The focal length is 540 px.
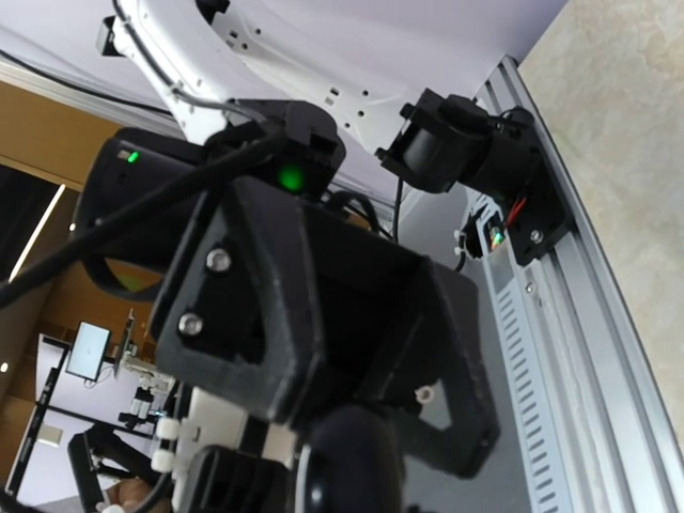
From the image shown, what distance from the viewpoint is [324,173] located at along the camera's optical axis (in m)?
0.290

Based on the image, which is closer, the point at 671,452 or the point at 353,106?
the point at 671,452

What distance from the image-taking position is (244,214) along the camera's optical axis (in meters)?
0.144

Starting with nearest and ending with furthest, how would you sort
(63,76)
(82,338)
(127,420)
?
(63,76)
(82,338)
(127,420)

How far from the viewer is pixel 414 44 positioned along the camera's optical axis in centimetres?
66.5

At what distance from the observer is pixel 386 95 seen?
1.487ft

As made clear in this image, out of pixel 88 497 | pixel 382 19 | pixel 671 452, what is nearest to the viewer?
pixel 671 452

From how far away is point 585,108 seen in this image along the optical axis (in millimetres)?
480

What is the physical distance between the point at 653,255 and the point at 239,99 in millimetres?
299

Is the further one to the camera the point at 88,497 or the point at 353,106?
the point at 88,497

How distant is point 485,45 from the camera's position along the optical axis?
658 mm

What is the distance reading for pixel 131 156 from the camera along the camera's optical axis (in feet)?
0.768

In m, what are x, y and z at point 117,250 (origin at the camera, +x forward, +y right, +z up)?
(0.232, -0.098, 0.003)

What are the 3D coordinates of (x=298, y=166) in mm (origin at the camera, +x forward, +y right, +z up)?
(286, -20, 48)

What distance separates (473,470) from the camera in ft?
0.396

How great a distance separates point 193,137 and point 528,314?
315mm

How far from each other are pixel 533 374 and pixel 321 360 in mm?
372

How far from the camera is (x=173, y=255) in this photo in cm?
23.8

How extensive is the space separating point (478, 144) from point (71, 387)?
3.446m

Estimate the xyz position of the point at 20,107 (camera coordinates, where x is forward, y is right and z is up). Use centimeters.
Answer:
(119.9, -77.3, 36.6)

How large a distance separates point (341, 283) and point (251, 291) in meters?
0.035

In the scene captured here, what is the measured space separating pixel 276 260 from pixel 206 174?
2.26 inches

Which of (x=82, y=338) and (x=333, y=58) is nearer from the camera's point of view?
(x=333, y=58)
